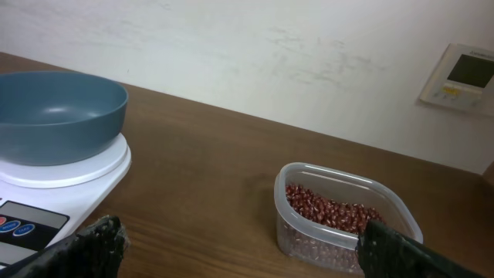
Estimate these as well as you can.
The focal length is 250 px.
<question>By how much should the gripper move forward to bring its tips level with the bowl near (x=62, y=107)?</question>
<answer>28.1 cm</answer>
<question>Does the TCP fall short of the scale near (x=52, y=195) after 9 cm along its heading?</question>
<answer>Yep</answer>
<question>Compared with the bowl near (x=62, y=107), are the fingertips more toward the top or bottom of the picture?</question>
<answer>Bottom</answer>
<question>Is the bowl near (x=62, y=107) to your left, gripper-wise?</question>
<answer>Yep</answer>
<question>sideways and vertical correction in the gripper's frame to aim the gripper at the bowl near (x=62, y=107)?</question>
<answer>Left by 27.2 cm, down by 4.1 cm</answer>
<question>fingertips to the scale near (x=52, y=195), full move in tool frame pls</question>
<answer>Left by 20.9 cm, down by 9.7 cm, forward by 14.5 cm</answer>
